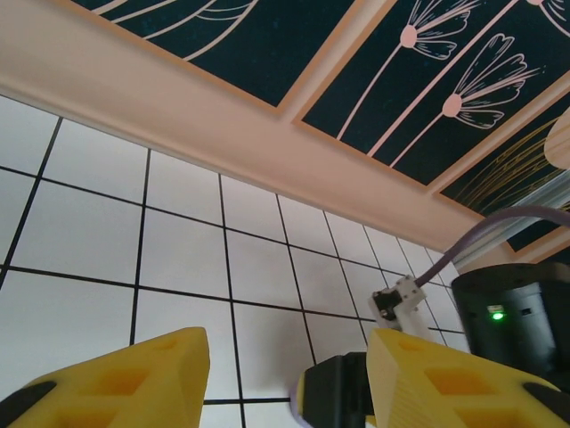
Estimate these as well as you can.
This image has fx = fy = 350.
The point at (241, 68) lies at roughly 42.9 cm from the camera.
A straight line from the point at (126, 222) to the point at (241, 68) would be 22.8 cm long.
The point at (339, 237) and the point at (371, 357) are 50.4 cm apart.
